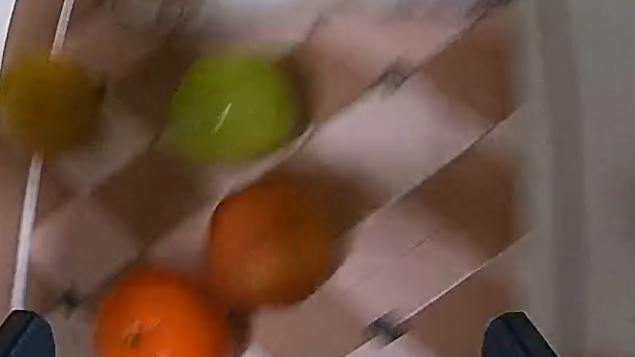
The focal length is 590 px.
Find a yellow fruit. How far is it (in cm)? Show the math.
Pixel: (54, 102)
Edges: (36, 157), (62, 53)
Size in pixels = √((62 − 36)² + (157 − 53)²) = 107 px
Physical size ≈ 5.7 cm
Distance from the camera = focal length × physical size ÷ size in pixels = 590 × 5.7 ÷ 107 = 31.4 cm
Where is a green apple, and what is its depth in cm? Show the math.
Pixel: (234, 106)
Edges: (168, 107), (301, 107)
Size in pixels = 301 − 168 = 133 px
Physical size ≈ 6.0 cm
Distance from the camera = focal length × physical size ÷ size in pixels = 590 × 6.0 ÷ 133 = 26.6 cm
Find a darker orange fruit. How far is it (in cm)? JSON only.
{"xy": [273, 242], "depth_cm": 22.8}
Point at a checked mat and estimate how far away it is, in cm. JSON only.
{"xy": [423, 176], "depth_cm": 26.7}
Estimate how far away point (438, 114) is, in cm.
27.2
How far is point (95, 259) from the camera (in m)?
0.304
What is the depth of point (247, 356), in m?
0.267
